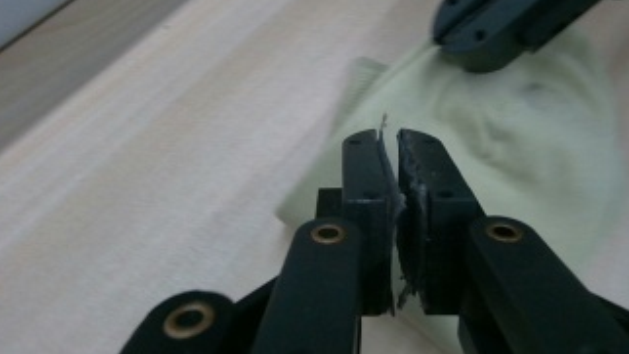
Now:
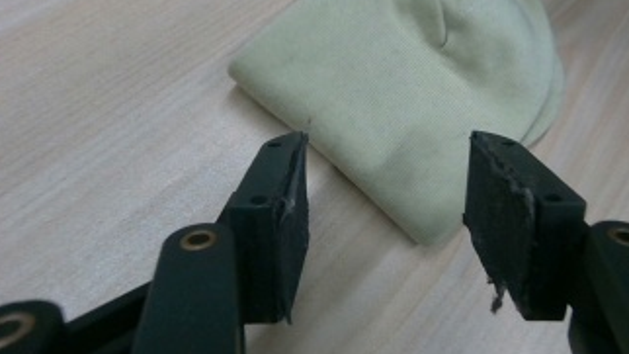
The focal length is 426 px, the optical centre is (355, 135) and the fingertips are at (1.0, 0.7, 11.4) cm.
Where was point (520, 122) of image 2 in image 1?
[586, 230]
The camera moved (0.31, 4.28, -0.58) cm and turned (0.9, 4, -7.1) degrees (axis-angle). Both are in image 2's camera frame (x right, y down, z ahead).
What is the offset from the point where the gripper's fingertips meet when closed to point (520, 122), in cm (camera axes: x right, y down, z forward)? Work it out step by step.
Match in image 1: (586, 230)
Lens distortion: small
Corrected for the turn = (586, 230) rotated by (-0.9, -4, 7.1) degrees = (536, 259)
Disparity in y = 259 - 122 = 137 px
Pixels from centre = 259 - 135 = 124 px
Depth = (focal length × move down - pixels from centre × move ahead) / disparity = (426 × 4.28 - 124 × (-0.58)) / 137 = (1823.28 - (-71.92)) / 137 = 1895.2 / 137 = 13.8 cm
Right of the camera = (x - centre x) × depth / focal length = (520 - 355) × 13.8 / 426 = 5.3 cm
Down from the camera = (y - centre y) × depth / focal length = (122 - 135) × 13.8 / 426 = -0.4 cm
Offset = (right, down, depth) - fingertips = (5.3, -0.4, 13.8) - (1.0, 0.7, 11.4) = (4.3, -1.1, 2.4) cm
Is that point where the fingertips would close? no
